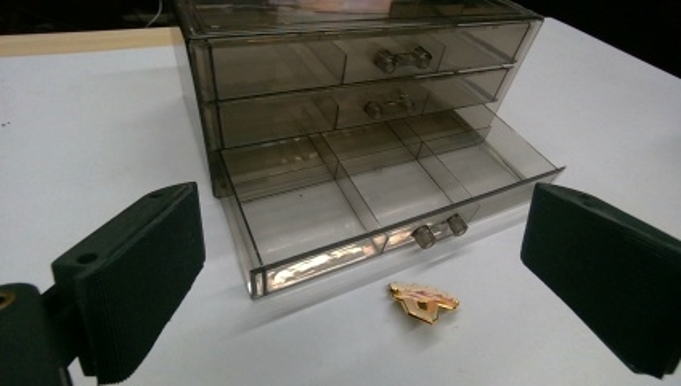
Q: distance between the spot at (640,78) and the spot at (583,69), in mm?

approx. 83 mm

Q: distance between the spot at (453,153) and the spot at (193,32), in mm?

approx. 211 mm

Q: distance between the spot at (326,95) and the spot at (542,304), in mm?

approx. 175 mm

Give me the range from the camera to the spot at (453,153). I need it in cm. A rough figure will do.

approx. 29 cm

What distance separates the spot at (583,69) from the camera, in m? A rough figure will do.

approx. 0.46 m

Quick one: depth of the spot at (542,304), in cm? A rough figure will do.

approx. 20 cm

